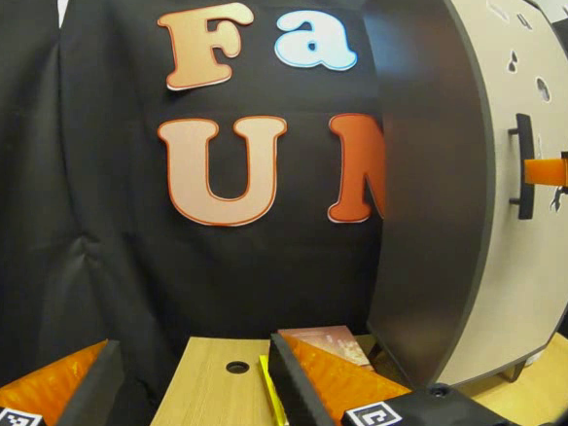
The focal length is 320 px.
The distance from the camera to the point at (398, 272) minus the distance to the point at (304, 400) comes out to 516mm.
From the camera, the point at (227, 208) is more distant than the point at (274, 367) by 701mm.
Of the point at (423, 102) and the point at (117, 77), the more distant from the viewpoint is the point at (117, 77).
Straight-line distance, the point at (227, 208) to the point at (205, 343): 444mm.
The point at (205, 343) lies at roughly 796mm from the camera.
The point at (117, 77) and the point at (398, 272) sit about 978mm from each other.
